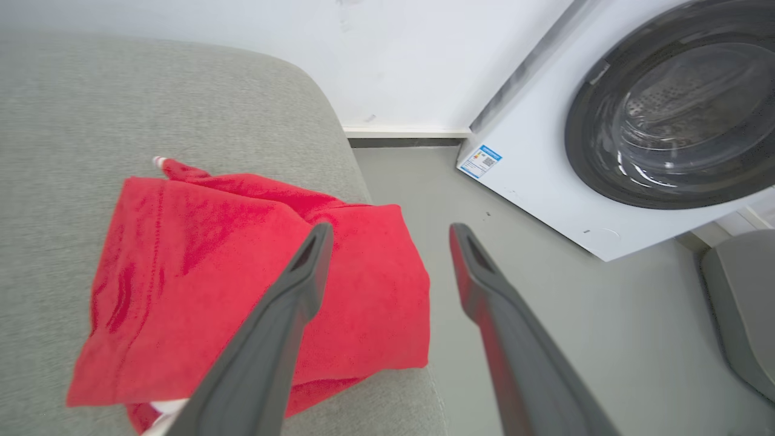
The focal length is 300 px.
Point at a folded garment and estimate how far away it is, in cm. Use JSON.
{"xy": [243, 284], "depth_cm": 17.7}
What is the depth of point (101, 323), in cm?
14.9
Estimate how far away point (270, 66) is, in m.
0.35
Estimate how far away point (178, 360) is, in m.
0.15
